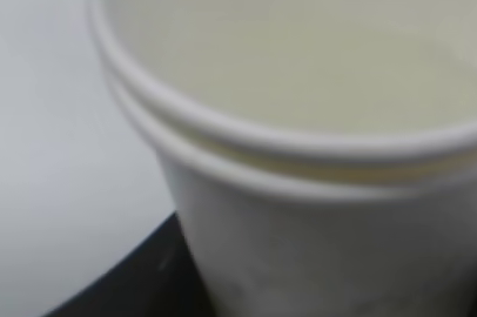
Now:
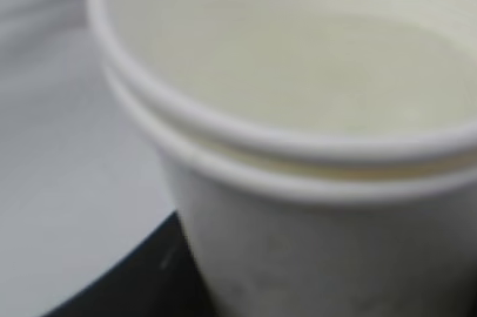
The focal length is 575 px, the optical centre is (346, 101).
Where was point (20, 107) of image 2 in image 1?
hidden
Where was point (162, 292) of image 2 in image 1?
on the gripper
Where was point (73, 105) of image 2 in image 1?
hidden
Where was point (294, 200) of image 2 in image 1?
moved
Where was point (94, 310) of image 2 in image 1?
on the gripper
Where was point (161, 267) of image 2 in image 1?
on the gripper
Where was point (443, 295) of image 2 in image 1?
on the gripper
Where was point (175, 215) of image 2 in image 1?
on the gripper
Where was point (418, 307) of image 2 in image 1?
on the gripper
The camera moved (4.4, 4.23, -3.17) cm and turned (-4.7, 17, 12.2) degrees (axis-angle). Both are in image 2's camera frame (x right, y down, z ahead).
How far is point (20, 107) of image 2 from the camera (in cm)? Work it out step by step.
Match in image 1: hidden, so can't triangulate
Depth ≈ 20.1 cm
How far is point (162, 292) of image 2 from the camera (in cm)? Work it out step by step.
Match in image 1: it moves with the camera, so can't triangulate
Depth ≈ 8.0 cm
